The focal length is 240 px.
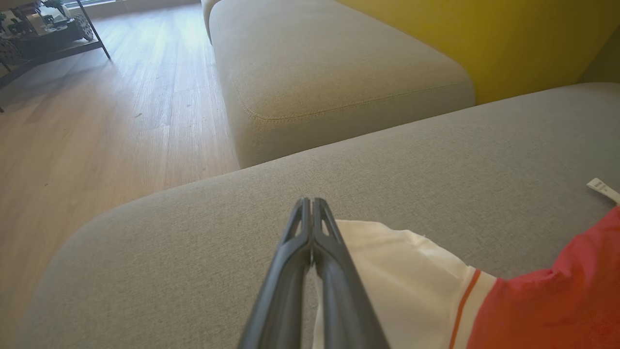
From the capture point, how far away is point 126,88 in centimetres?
126.3

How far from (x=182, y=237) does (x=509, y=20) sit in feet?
2.373

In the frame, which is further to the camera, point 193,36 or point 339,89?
point 193,36

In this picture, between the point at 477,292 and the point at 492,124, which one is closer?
the point at 477,292

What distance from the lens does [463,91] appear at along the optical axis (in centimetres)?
54.1

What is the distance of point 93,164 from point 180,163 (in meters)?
0.344

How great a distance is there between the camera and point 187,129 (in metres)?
0.988

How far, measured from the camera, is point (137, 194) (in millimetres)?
747

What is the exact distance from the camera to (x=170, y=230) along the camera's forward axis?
0.235 m

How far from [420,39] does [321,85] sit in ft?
1.512

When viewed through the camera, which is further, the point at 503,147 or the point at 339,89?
the point at 339,89

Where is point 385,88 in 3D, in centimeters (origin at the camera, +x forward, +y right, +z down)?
(47.6, 15.1, -19.3)

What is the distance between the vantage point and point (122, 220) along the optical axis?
25.7cm

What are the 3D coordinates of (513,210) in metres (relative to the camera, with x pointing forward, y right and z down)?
(0.220, 0.194, 0.025)

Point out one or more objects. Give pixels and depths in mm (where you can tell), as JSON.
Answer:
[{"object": "yellow backrest", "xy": [509, 33], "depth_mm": 486}, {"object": "white shoulder panel", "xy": [397, 271]}]

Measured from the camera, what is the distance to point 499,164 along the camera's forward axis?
26.6 centimetres

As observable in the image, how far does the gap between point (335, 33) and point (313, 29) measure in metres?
0.070

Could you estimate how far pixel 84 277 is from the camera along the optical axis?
0.208 metres
